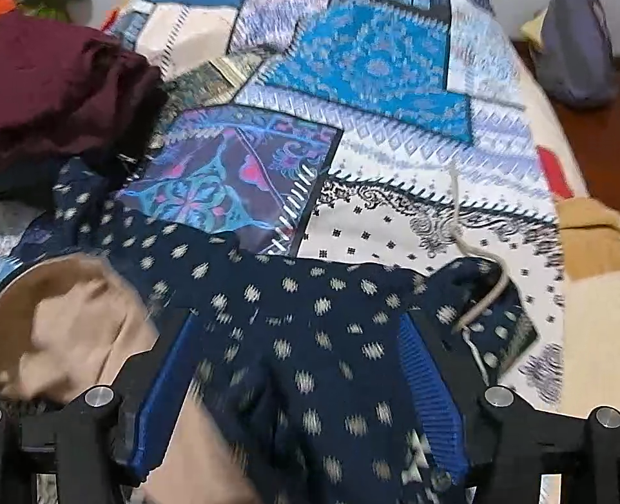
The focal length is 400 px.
(1) Depth of the surface at (251, 103) from the viewer? In m, please. Round it.
Solution: 0.40 m
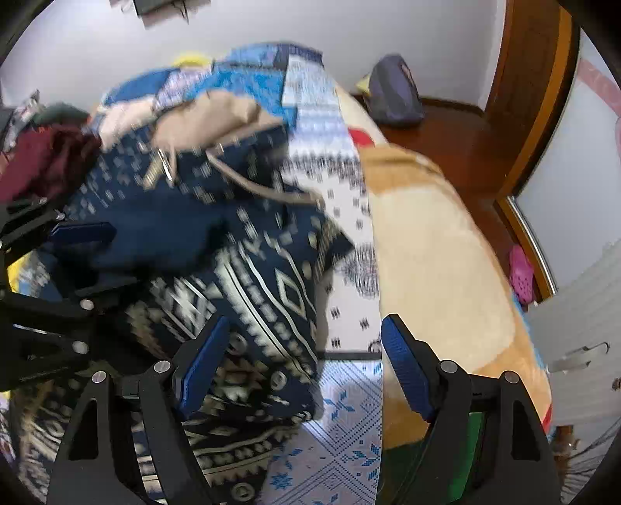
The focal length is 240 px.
(2) Depth of the surface at (393, 118) from the viewer? In m, please. Round it.
Solution: 1.07 m
